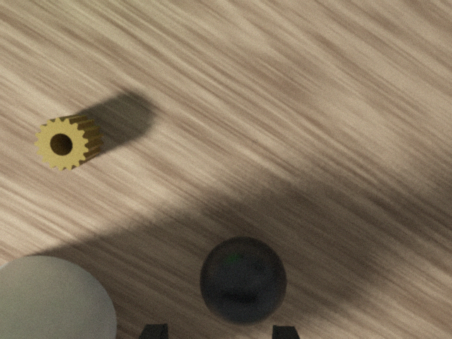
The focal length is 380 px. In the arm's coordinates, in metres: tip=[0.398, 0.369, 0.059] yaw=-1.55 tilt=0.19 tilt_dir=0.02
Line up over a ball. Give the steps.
Ball: at (243, 282)
Spot straight below the gripper: (220, 309)
Gap right in the image ~ 0.010 m
Gap up in the image ~ 0.015 m
Image right, in the arm's axes = (cos(yaw), sin(yaw)) = (cos(-1.55), sin(-1.55)) = (0.021, -1.000)
Image up, in the arm's axes = (-sin(yaw), cos(yaw)) = (1.000, 0.021)
Move = gap right * image right + gap up * image up = 0.010 * (0.021, -1.000) + 0.015 * (1.000, 0.021) = (0.015, -0.010) m
New position = tip + move = (0.398, 0.369) + (0.015, -0.010) = (0.413, 0.359) m
Length of the move = sqrt(0.015**2 + (-0.010)**2) = 0.018 m
Already lined up (within 0.02 m)? 0.018 < 0.02, so yes
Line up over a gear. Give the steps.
Gear: at (62, 145)
Spot straight below the gripper: (220, 309)
Gap right in the image ~ -0.078 m
Gap up in the image ~ 0.069 m
Image right, in the arm's axes = (cos(yaw), sin(yaw)) = (cos(-1.55), sin(-1.55)) = (0.021, -1.000)
Image up, in the arm's axes = (-sin(yaw), cos(yaw)) = (1.000, 0.021)
Move = gap right * image right + gap up * image up = -0.078 * (0.021, -1.000) + 0.069 * (1.000, 0.021) = (0.067, 0.079) m
New position = tip + move = (0.398, 0.369) + (0.067, 0.079) = (0.465, 0.448) m
Length of the move = sqrt(0.067**2 + 0.079**2) = 0.104 m
Already lined up (within 0.02 m)? 0.104 >= 0.02, so no
